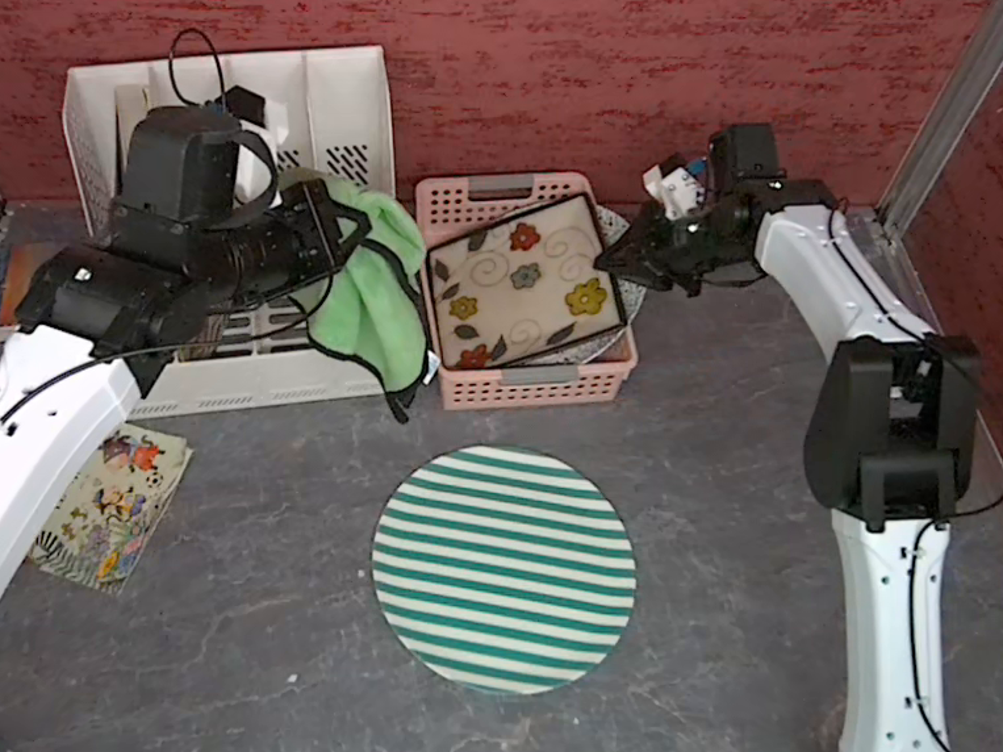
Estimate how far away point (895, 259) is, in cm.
124.8
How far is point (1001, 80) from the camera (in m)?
1.064
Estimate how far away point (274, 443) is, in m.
1.015
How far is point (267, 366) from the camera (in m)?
0.981
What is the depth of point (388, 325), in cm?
76.7
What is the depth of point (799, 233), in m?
0.774
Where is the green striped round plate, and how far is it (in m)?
(500, 571), 0.924 m
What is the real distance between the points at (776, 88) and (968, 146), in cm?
23.9
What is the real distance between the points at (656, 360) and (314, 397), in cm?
38.8
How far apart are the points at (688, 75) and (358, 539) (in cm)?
64.8
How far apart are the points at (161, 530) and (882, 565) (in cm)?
64.5
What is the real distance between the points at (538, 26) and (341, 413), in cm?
47.9
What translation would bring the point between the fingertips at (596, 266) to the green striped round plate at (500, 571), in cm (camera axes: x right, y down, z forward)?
-11.9, 30.0, -12.4
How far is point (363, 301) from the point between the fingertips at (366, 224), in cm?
6.5
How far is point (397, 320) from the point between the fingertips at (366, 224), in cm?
8.7
